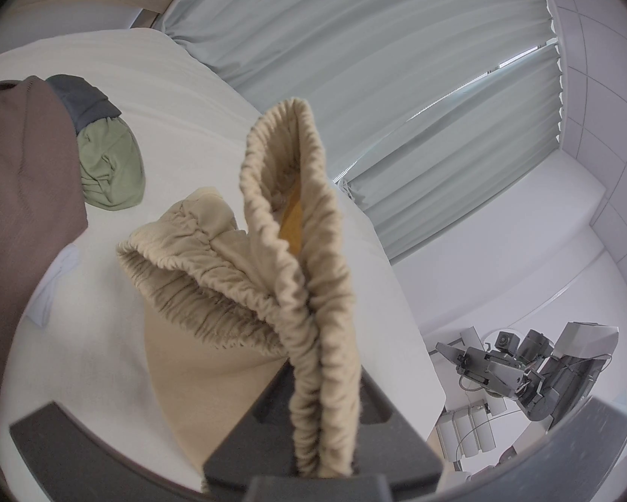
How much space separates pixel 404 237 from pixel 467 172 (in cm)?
86.3

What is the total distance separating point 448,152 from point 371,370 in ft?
5.16

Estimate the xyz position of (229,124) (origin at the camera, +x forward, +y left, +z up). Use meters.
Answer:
(0.514, 0.263, 0.392)

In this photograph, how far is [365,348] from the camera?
43.5 cm

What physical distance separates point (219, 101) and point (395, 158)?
1154mm

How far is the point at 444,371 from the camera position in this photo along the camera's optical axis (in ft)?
6.15

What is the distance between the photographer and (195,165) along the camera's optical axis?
12.36 inches

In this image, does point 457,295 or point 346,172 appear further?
point 457,295

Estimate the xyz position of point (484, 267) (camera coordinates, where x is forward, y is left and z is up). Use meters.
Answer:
(1.606, -1.765, -0.179)

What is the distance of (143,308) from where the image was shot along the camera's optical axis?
0.15 m

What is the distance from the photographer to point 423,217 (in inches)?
67.11

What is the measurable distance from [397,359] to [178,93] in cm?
101.1

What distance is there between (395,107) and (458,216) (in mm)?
1384

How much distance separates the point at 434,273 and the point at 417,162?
48.30 inches

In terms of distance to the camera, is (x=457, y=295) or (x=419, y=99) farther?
(x=457, y=295)

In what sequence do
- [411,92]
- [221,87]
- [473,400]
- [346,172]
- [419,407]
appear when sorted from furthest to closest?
[473,400], [346,172], [411,92], [221,87], [419,407]

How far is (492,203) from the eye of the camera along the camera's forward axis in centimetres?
161.5

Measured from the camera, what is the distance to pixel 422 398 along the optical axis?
1.776ft

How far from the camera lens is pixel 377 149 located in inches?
46.67

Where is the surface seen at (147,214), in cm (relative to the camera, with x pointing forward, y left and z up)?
(20.4, 21.5, 4.7)

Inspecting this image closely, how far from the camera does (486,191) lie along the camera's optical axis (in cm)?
151.7

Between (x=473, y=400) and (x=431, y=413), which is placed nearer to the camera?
(x=431, y=413)

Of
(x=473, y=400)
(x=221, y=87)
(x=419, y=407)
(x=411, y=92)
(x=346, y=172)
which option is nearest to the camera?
(x=419, y=407)
